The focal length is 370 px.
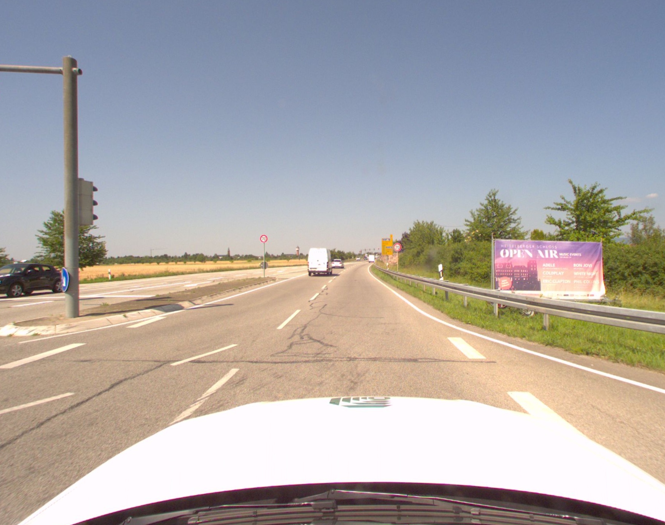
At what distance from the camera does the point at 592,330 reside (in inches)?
281

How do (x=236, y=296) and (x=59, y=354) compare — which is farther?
(x=236, y=296)

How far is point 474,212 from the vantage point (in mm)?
29925

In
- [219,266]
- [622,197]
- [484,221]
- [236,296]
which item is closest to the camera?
[236,296]

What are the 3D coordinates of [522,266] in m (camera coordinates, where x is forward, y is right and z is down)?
(10.85, 5.75, 0.11)

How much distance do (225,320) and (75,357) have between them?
3.72m

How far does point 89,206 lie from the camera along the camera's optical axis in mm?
9949

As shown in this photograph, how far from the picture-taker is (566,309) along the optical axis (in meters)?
6.62

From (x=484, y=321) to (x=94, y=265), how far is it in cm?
4393

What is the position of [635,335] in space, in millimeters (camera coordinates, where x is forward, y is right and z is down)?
(6649, 5670, 1349)

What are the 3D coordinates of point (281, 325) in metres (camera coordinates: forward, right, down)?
(8.82, -1.15, 1.45)

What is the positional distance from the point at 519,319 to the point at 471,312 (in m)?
1.24

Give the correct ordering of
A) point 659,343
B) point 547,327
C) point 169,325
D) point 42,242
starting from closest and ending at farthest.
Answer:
point 659,343 < point 547,327 < point 169,325 < point 42,242

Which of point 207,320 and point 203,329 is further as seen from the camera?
point 207,320

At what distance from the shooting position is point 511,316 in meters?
9.47

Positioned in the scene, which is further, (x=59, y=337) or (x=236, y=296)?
(x=236, y=296)

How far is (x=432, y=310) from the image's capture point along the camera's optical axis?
11.0 m

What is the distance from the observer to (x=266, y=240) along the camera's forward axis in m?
28.5

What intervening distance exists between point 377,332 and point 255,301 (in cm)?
720

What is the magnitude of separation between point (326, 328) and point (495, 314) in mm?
4340

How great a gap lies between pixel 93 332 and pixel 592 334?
10.1 metres

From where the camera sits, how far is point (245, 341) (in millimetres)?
7093

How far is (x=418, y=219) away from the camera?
56.7 meters
